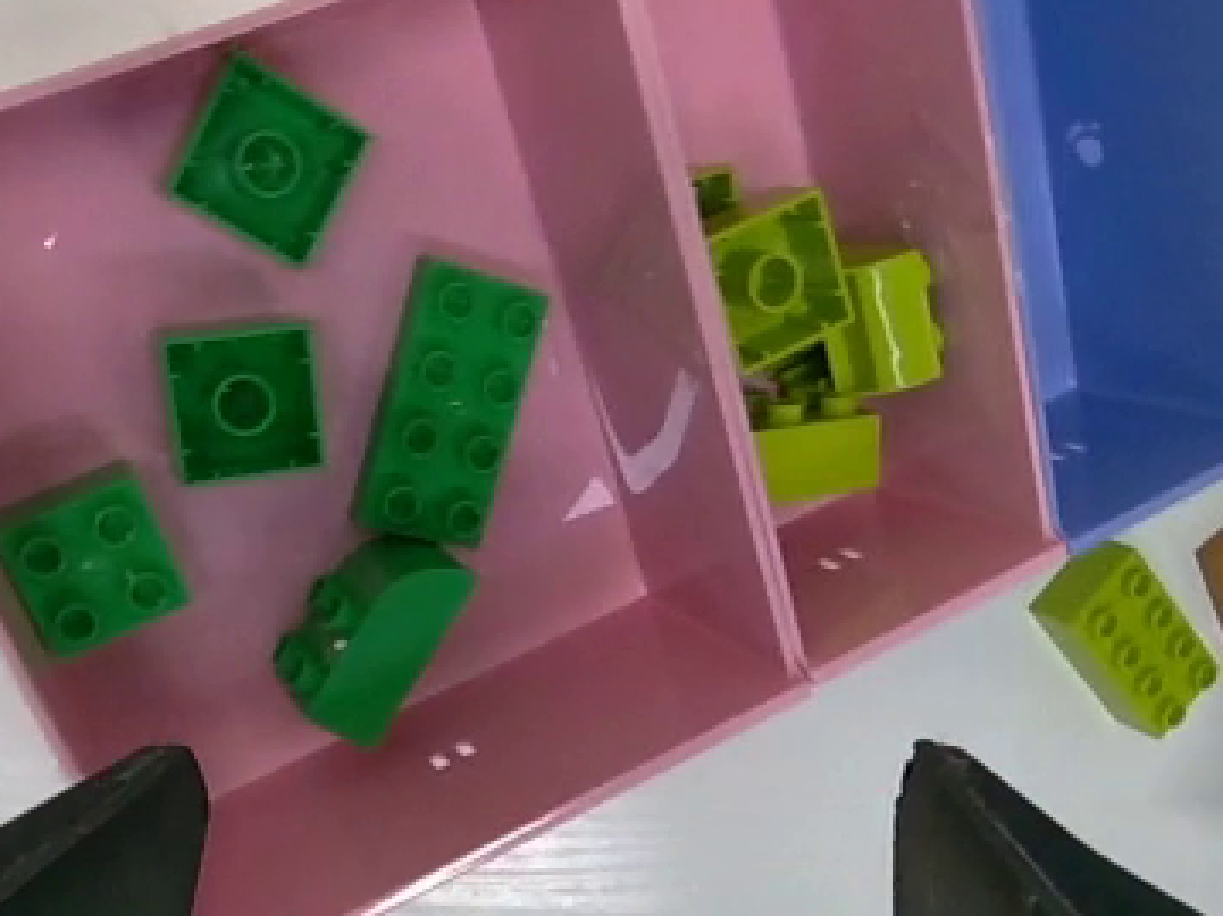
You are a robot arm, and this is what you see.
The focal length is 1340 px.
Query: Knock the dark green lego at (468, 332) into the yellow-green lego at (1105, 607): which way does the yellow-green lego at (1105, 607) go on camera, left or right?
Result: right
Query: From the camera's angle, does the yellow-green lego at (1105, 607) head right if it's pushed at the dark green lego at (468, 332)?
Result: no
Query: To crop the dark green lego at (468, 332) out of the photo while keeping the yellow-green lego at (1105, 607), which edge should you trim from: top or bottom?
Result: top
